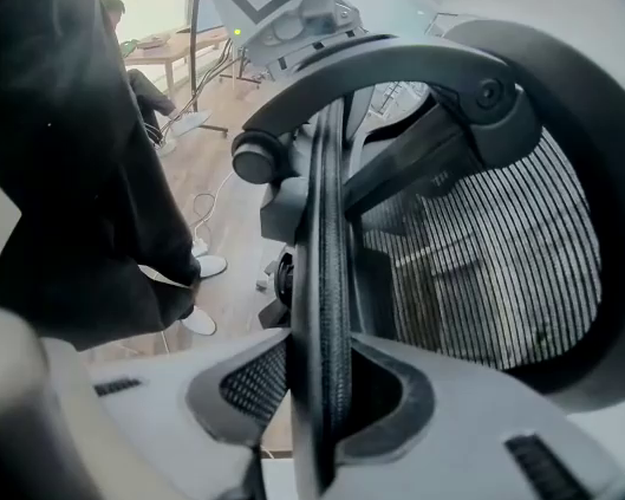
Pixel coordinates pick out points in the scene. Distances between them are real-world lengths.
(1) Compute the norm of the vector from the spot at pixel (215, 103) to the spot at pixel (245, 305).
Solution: ~81.2 inches
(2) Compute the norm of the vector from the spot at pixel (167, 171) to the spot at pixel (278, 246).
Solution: ~40.6 inches
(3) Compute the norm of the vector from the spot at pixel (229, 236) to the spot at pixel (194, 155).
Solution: ~31.5 inches
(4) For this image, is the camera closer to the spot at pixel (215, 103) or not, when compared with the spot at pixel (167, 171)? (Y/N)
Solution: N
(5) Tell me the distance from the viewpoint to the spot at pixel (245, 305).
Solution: ~38.4 inches
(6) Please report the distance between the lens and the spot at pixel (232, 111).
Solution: ~58.8 inches
